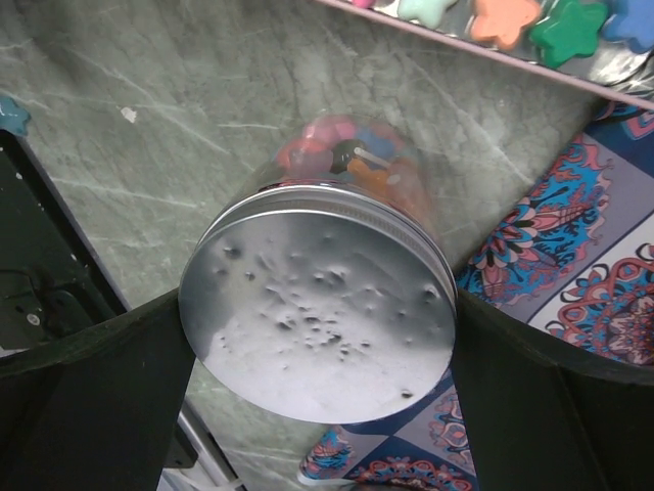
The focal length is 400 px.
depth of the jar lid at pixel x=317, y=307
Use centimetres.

approximately 11.3 cm

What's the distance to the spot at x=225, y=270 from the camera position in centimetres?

approximately 11.2 cm

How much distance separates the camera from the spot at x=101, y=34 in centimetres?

approximately 18.9 cm

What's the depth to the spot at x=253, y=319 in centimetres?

approximately 11.8 cm

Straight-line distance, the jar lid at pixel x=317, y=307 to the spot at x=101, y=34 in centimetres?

approximately 17.6 cm

